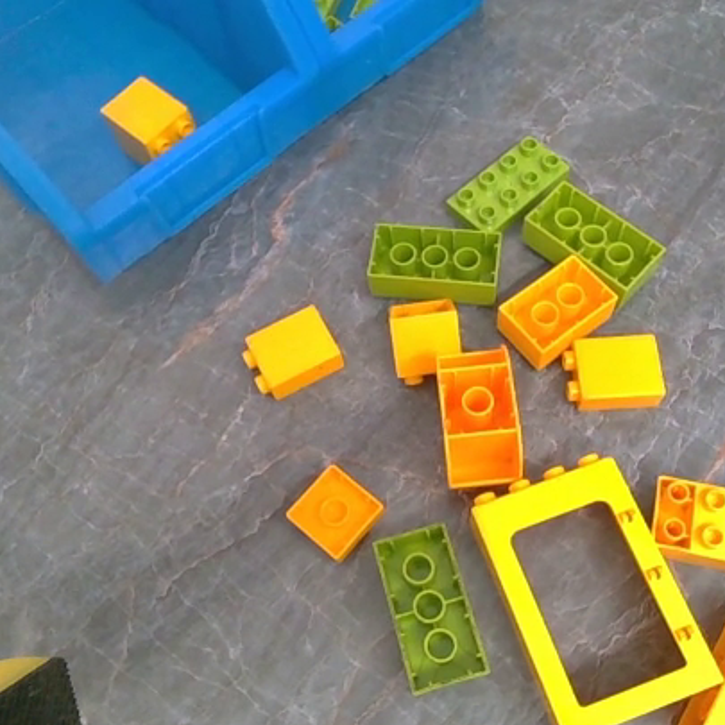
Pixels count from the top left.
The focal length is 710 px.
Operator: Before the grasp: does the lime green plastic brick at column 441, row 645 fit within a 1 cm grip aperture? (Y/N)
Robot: N.
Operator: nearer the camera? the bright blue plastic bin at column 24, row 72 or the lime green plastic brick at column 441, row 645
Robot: The lime green plastic brick is the nearer one.
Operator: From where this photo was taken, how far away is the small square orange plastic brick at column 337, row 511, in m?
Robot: About 0.316 m.
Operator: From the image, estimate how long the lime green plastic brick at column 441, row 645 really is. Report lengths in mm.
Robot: 63 mm.
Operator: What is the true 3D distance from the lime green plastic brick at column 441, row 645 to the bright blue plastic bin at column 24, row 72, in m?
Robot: Around 0.433 m.
